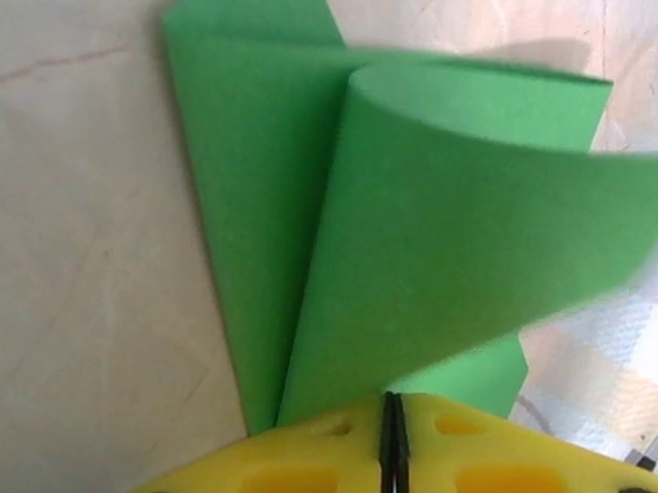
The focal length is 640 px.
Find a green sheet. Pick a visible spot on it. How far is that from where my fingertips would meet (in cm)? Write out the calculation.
Where the fingertips would meet: pixel (392, 424), depth ≈ 9.3 cm
Green sheet: pixel (408, 206), depth ≈ 6.2 cm
Ahead = object depth - fingertip depth = 6.2 - 9.3 = -3.1 cm
Right of the fingertips ≈ 0.1 cm
Down from the fingertips ≈ -3.3 cm
Total distance = √(ahead² + right² + down²) = √((-3.1)² + 0.1² + (-3.3)²) = 4.5 cm
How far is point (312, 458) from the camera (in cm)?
7.1
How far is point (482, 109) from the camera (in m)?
0.085
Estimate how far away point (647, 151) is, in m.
0.162
